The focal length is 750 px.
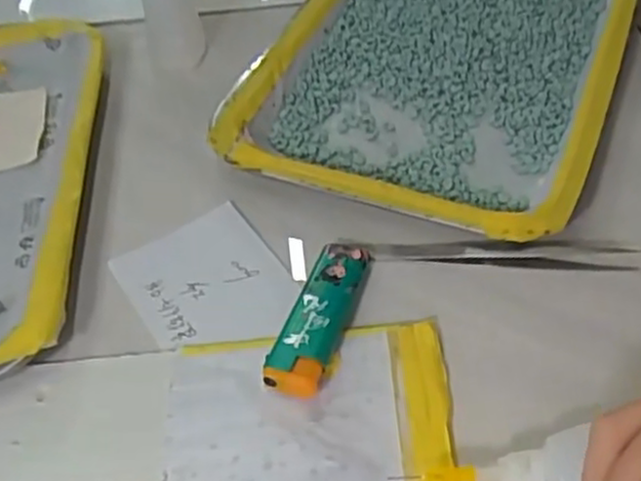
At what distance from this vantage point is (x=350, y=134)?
405mm

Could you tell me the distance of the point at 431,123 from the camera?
0.41 metres

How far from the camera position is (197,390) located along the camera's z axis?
1.002 feet

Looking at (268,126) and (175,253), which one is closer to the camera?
(175,253)

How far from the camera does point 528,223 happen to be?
0.33 meters

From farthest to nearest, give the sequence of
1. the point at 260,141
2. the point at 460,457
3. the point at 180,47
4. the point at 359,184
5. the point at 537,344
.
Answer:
the point at 180,47, the point at 260,141, the point at 359,184, the point at 537,344, the point at 460,457

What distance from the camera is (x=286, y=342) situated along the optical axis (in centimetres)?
30.0

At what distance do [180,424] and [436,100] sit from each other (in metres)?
0.23

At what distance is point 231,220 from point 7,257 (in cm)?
10.4

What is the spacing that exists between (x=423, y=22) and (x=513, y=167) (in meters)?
0.13

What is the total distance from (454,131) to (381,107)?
0.146ft

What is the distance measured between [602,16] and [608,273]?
0.21 m

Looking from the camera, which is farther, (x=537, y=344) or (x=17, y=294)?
(x=17, y=294)

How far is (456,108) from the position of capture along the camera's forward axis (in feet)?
1.36

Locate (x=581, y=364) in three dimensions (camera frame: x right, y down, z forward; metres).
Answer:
(0.109, 0.052, 0.301)

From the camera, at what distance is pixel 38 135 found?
422 mm

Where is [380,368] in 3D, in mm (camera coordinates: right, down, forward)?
(25, 52, 302)

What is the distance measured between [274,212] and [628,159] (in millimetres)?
181

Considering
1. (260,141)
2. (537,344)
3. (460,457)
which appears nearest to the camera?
(460,457)

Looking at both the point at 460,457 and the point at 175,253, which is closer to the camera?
the point at 460,457

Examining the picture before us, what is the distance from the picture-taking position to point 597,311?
1.035 ft

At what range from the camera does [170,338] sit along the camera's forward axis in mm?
328

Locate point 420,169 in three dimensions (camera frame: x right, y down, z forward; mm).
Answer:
(51, -36, 379)
